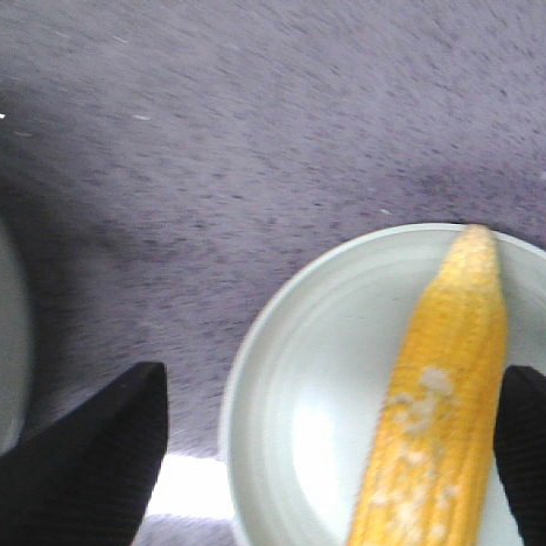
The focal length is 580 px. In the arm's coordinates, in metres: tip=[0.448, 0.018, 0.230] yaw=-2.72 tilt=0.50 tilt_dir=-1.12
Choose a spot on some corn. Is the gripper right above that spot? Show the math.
Corn: pixel (420, 502)
Where the gripper would land: (339, 366)
Error right in the picture: about 0.033 m
Error up in the picture: about -0.051 m
Picture right, in the arm's axes = (cos(yaw), sin(yaw)) = (cos(-2.72), sin(-2.72)) = (-0.912, -0.409)
Picture up, in the arm's axes = (-sin(yaw), cos(yaw)) = (0.409, -0.912)
Move = error right * picture right + error up * picture up = 0.033 * (-0.912, -0.409) + (-0.051) * (0.409, -0.912) = (-0.051, 0.033) m
New position = tip + move = (0.448, 0.018) + (-0.051, 0.033) = (0.397, 0.051) m
Length of the move = sqrt((-0.051)^2 + 0.033^2) = 0.061 m
Lined up (within 0.02 m)? 0.061 >= 0.02, so no
